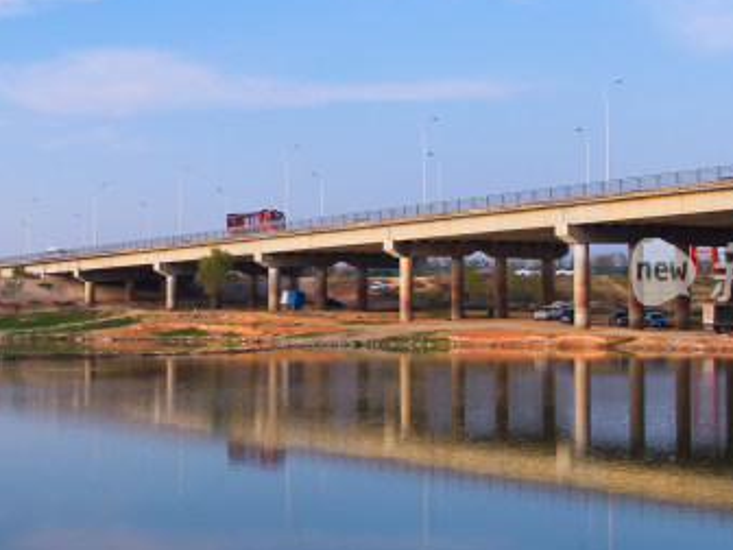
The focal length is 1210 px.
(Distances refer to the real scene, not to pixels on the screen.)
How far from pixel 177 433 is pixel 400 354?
4073cm

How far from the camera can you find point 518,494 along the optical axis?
80.0ft

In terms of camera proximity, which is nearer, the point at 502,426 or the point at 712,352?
the point at 502,426

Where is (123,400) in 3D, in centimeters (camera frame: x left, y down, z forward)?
(889, 460, 4364)

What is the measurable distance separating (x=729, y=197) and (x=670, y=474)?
5208cm

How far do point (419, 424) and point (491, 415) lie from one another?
3.63 metres

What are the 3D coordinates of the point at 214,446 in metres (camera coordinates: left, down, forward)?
(3.95, 4.45, 31.22)

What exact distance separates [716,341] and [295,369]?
26.8m

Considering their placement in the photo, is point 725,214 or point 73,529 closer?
point 73,529

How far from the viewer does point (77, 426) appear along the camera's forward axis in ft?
117

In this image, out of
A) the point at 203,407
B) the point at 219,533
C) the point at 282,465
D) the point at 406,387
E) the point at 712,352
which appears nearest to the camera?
the point at 219,533

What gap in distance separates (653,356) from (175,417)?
1507 inches

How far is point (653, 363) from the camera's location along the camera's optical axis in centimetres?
6381

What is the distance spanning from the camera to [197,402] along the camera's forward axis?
4274 centimetres

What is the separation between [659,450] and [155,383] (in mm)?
26439

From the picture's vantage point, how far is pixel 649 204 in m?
81.3

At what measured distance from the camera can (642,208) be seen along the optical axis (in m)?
81.8

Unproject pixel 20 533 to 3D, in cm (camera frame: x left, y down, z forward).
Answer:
(585, 439, 2008)

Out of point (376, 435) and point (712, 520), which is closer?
point (712, 520)

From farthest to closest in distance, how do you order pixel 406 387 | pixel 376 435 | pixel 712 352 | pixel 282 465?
pixel 712 352, pixel 406 387, pixel 376 435, pixel 282 465

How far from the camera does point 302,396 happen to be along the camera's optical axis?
4500 cm

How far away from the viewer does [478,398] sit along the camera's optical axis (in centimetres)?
4472

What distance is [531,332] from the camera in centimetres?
8104
